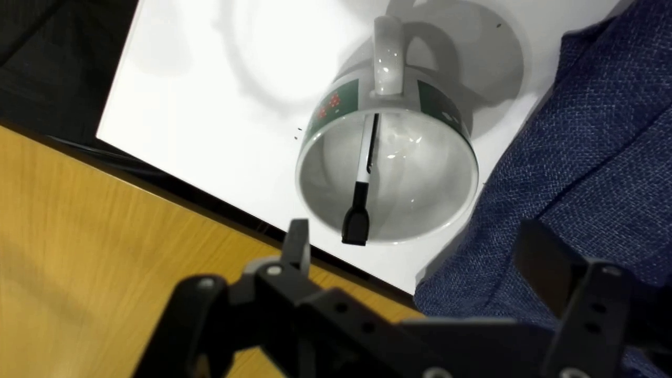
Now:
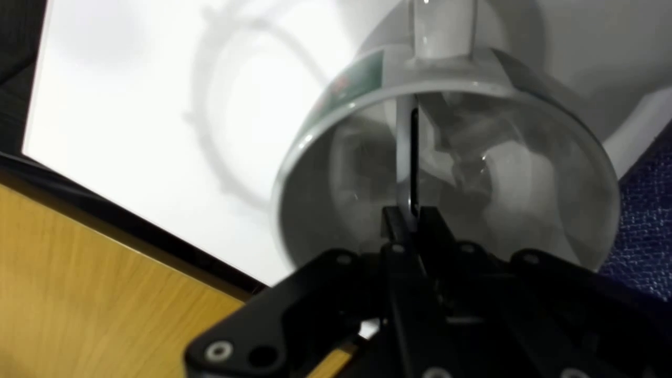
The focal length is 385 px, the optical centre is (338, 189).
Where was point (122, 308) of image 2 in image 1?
[164, 250]
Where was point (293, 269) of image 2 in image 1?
[307, 208]
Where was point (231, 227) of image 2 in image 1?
[252, 186]
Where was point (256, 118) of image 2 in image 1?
[273, 110]
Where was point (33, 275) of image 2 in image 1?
[95, 227]
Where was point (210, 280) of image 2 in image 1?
[234, 225]
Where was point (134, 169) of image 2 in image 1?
[182, 146]
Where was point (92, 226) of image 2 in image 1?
[146, 188]
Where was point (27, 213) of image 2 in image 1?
[95, 180]
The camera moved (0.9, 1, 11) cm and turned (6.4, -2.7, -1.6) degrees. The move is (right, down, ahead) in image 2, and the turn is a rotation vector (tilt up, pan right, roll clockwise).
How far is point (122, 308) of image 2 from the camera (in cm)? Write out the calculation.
Same point in image 1: (164, 250)
Lens distortion: small
Corrected for the turn = (164, 250) rotated by (-6.4, 2.7, 1.6) degrees = (179, 289)
Shift in x = 179 - 122 = 57 px
Pixels from centre = 179 - 338 = -159 px
Depth = (focal length × move right - pixels from centre × move ahead) / shift = (385 × 0.9 - (-159) × 11) / 57 = (346.5 - (-1749)) / 57 = 2095.5 / 57 = 36.8 cm
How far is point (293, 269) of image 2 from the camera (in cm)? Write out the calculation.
Same point in image 1: (307, 208)
Lens distortion: small
Corrected for the turn = (307, 208) rotated by (-6.4, 2.7, 1.6) degrees = (324, 251)
Shift in x = 324 - 293 = 31 px
Pixels from centre = 324 - 338 = -14 px
Depth = (focal length × move right - pixels from centre × move ahead) / shift = (385 × 0.9 - (-14) × 11) / 31 = (346.5 - (-154)) / 31 = 500.5 / 31 = 16.1 cm
